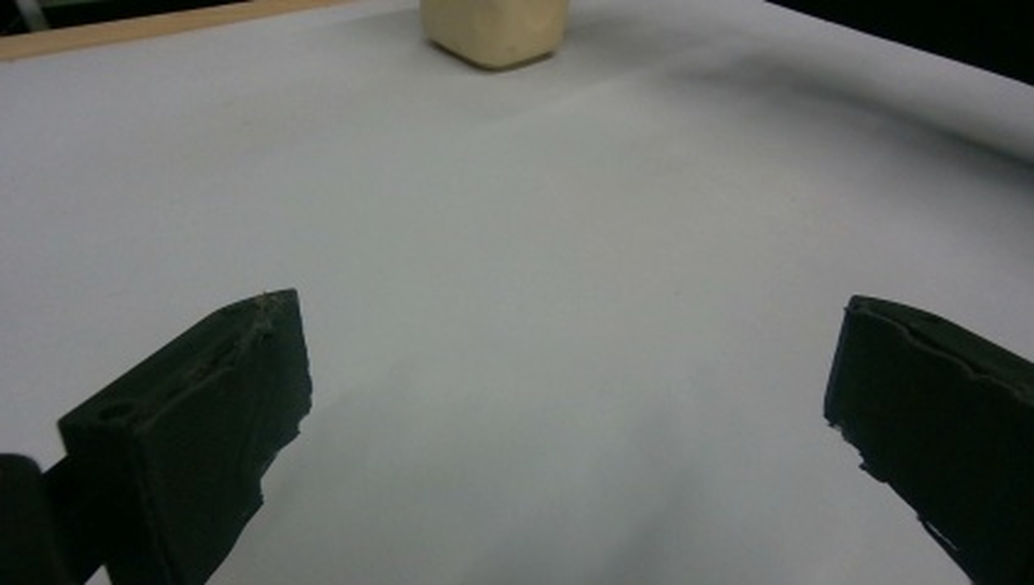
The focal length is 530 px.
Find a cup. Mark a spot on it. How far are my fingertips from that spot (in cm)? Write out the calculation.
Where the fingertips would meet: at (562, 328), depth ≈ 11.4 cm
Cup: at (493, 30), depth ≈ 33.0 cm
Ahead = object depth - fingertip depth = 33.0 - 11.4 = 21.6 cm
Right of the fingertips ≈ -2.4 cm
Down from the fingertips ≈ -17.2 cm
Straight-line distance = sqrt(ahead^2 + right^2 + down^2) = sqrt(21.6^2 + (-2.4)^2 + (-17.2)^2) = 27.7 cm
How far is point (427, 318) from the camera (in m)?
0.19
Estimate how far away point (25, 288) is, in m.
0.18
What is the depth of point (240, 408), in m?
0.07
